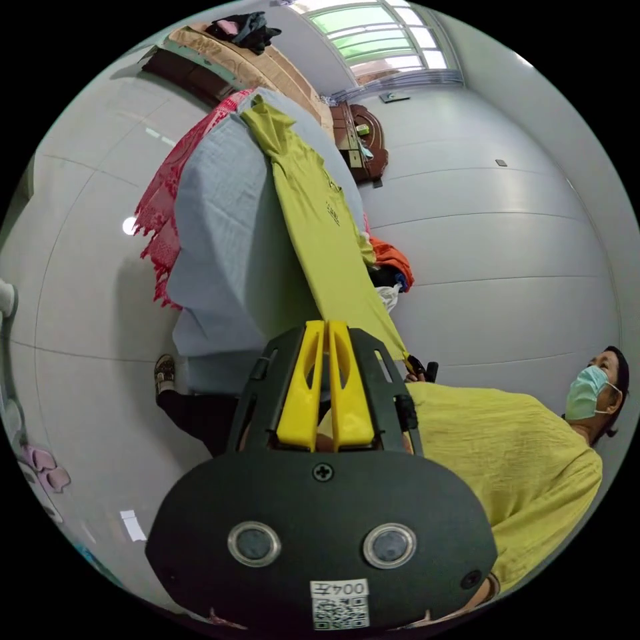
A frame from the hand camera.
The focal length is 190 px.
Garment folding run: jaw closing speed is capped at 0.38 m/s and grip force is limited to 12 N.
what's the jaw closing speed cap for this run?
The jaw closing speed is capped at 0.38 m/s.
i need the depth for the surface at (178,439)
66.5 cm.
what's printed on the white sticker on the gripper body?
It has a black and white QR code with a short line of text starting 004.
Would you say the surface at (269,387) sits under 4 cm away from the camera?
No.
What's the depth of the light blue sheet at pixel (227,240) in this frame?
25.0 cm.
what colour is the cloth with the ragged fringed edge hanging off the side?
The fringed cloth is pinkish red.
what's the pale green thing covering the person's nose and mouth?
It's a face mask.
